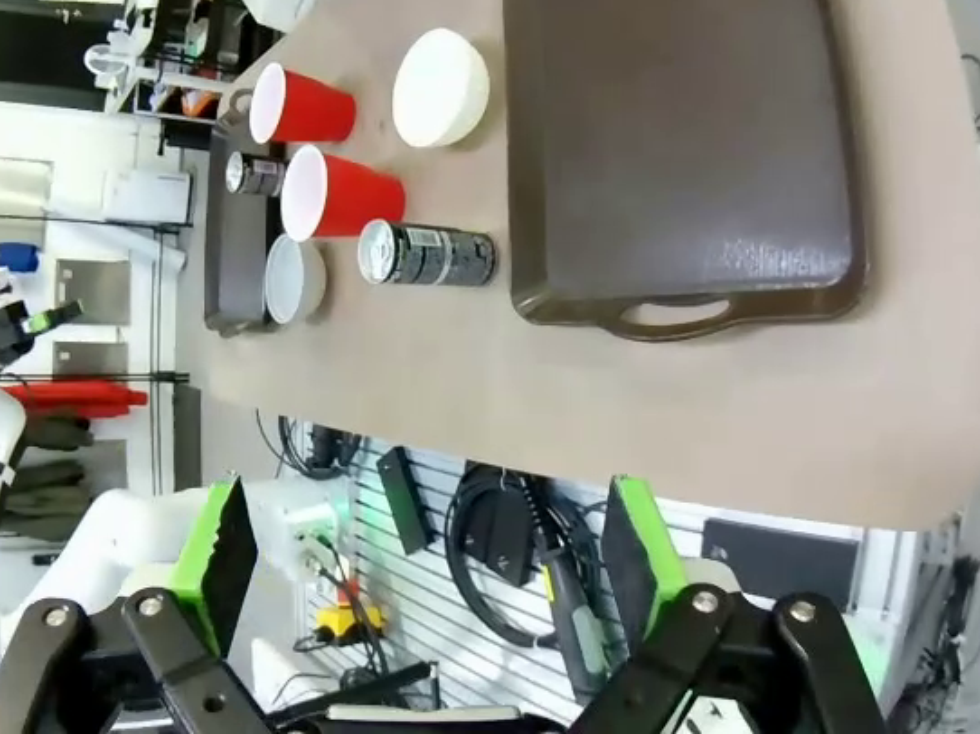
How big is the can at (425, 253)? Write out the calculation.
Real size ~ 12.2 cm
Edge pixels: (358, 251), (494, 256)
Size in the image = sqrt((494 - 358)**2 + (256 - 251)**2) = 136 px
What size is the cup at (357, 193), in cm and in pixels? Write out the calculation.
Real size ~ 12.9 cm
Edge pixels: (282, 193), (404, 193)
Size in the image = 404 - 282 = 122 px
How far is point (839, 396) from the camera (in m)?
0.332
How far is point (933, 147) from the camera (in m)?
0.279
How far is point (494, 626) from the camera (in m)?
0.755
